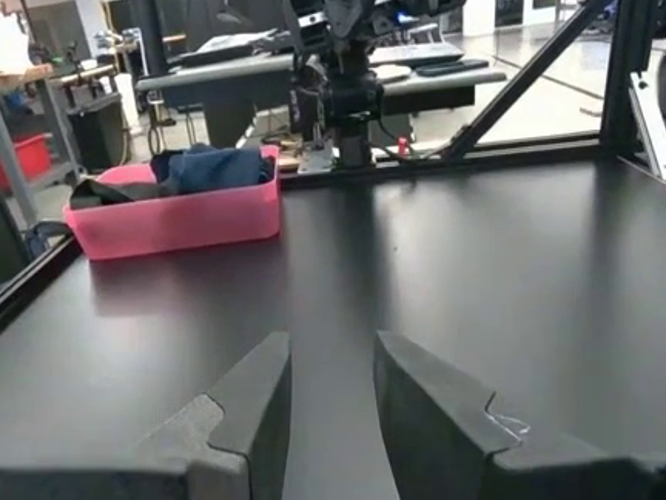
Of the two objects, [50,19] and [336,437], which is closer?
[336,437]

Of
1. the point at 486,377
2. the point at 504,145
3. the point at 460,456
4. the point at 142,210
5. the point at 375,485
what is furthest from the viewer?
the point at 504,145

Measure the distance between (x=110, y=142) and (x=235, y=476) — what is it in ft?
14.423

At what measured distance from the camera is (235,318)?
1.438ft

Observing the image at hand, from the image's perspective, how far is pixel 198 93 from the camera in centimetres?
110.5

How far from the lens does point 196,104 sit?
44.11 inches

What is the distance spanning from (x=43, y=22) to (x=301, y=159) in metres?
4.169

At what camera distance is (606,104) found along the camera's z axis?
70.4 cm

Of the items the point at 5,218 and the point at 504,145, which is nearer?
the point at 504,145

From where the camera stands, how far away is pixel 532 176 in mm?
670

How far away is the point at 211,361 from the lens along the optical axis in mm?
385

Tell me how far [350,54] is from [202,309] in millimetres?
386

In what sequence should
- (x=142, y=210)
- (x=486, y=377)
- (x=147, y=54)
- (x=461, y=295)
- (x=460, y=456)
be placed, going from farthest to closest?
(x=147, y=54), (x=142, y=210), (x=461, y=295), (x=486, y=377), (x=460, y=456)

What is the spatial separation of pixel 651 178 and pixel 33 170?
3311 millimetres

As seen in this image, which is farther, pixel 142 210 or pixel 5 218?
pixel 5 218

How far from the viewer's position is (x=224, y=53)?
4.213 ft

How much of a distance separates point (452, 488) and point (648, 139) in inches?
27.89

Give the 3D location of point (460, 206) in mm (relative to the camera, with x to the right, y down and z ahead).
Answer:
(149, -52, 611)

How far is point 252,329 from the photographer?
0.421m

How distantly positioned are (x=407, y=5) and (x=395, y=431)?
0.519 metres

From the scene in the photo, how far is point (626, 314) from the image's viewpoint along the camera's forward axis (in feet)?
1.273

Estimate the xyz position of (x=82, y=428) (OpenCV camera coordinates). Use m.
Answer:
(-0.175, 0.124, 0.329)

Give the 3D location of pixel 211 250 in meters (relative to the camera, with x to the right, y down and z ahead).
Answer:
(-0.142, 0.001, 0.575)
